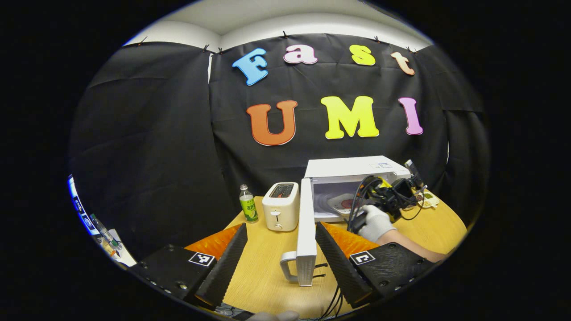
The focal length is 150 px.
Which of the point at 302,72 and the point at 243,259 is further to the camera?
the point at 302,72

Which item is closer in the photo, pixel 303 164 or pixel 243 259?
pixel 243 259

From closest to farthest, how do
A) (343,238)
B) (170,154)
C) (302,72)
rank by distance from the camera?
(343,238) → (170,154) → (302,72)

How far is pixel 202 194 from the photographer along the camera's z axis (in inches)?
28.29

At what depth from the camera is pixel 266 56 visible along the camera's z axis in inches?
27.60

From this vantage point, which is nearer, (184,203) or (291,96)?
(184,203)

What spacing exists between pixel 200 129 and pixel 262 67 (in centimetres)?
59.4

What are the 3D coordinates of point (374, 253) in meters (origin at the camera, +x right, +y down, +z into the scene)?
(0.061, 0.070, 0.063)

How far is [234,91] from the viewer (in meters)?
0.76

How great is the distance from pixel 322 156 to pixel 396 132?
0.53m

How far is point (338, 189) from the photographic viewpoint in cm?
64.1

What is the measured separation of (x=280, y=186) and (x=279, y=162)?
0.26 metres

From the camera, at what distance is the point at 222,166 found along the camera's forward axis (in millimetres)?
856

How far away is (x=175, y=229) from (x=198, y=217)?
0.19 metres

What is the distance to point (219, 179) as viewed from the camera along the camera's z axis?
0.82 m

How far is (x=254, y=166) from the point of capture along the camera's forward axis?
83.9 cm

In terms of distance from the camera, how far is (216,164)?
803 millimetres

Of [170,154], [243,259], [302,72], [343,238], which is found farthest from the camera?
[302,72]

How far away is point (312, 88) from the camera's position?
0.73 m

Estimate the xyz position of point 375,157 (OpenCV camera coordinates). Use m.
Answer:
(0.444, -0.031, 0.604)

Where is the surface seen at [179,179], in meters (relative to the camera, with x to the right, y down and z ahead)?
(-0.560, 0.103, 0.599)

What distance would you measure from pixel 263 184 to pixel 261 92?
0.65 meters

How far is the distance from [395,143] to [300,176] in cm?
66.3
